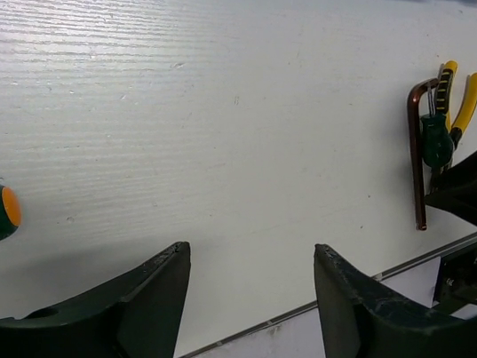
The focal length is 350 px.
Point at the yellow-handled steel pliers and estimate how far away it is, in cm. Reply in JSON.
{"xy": [457, 128], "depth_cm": 42.5}
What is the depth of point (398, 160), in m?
0.391
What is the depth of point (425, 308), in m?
0.081
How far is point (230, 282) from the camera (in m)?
0.301
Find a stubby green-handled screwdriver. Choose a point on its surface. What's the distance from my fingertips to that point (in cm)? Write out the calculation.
Where the fingertips would meet: pixel (250, 251), depth ≈ 14.9 cm
Stubby green-handled screwdriver: pixel (2, 204), depth ≈ 17.5 cm
Forward = object depth − fingertip depth = 17.5 − 14.9 = 2.6 cm
Right of the fingertips ≈ -12.7 cm
Down from the fingertips ≈ -2.0 cm
Distance = √(forward² + right² + down²) = √(2.6² + (-12.7)² + (-2.0)²) = 13.1 cm
